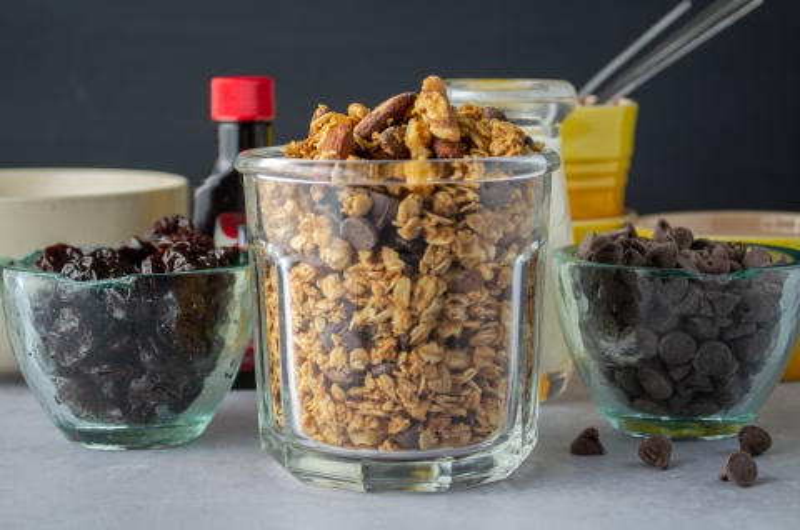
the glass jar rim located at (375, 169) depth (from camera): 61.8cm.
the yellow container located at (599, 159) depth (from camera): 85.9cm.
the pecan half located at (437, 109) depth (from camera): 63.6cm.
point (297, 242) depth (from camera): 63.4cm.
the glass jar located at (397, 315) depth (from camera): 62.3cm.
the red bottle cap located at (242, 99) depth (from camera): 75.6cm.
